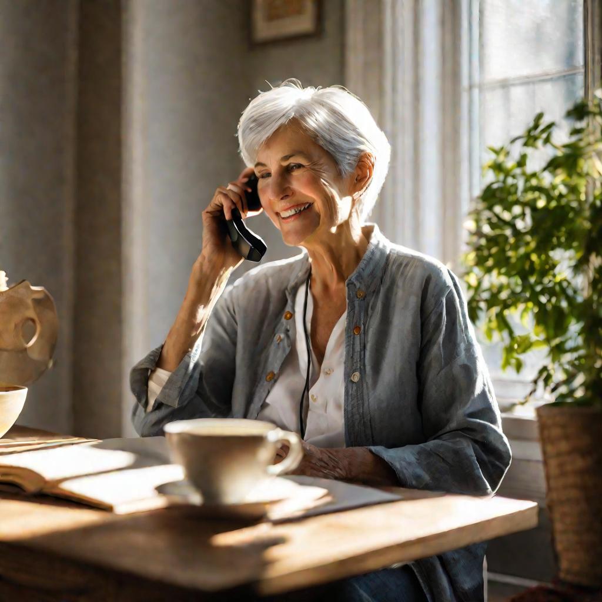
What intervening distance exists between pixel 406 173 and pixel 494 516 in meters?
1.73

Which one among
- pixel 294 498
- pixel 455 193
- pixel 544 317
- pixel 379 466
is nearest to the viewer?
pixel 294 498

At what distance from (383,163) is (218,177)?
1.32m

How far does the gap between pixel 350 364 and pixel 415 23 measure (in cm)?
142

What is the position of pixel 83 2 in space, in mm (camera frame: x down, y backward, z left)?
(-1066, -2889, 775)

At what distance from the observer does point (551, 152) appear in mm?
2414

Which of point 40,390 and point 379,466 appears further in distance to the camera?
point 40,390

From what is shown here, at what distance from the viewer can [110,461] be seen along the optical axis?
3.76 feet

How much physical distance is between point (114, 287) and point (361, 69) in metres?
1.12

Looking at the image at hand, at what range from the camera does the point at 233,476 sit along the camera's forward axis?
883 mm

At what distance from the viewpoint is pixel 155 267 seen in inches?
111

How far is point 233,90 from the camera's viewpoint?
3035 mm

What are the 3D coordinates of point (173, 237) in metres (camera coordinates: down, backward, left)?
(-0.23, -2.88, 0.45)

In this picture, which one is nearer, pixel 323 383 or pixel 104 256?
pixel 323 383

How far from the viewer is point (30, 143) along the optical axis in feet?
9.12

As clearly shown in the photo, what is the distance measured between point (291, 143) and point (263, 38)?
139 cm

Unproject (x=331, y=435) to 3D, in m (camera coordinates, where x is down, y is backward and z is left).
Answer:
(0.26, -1.58, -0.06)

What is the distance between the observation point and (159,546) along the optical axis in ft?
2.63

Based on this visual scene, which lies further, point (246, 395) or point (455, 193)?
point (455, 193)

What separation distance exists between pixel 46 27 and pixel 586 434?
234 centimetres

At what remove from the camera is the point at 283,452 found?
129 centimetres

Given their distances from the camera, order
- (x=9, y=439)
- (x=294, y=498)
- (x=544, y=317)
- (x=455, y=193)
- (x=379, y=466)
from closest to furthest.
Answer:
1. (x=294, y=498)
2. (x=379, y=466)
3. (x=9, y=439)
4. (x=544, y=317)
5. (x=455, y=193)

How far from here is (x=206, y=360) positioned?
1771mm
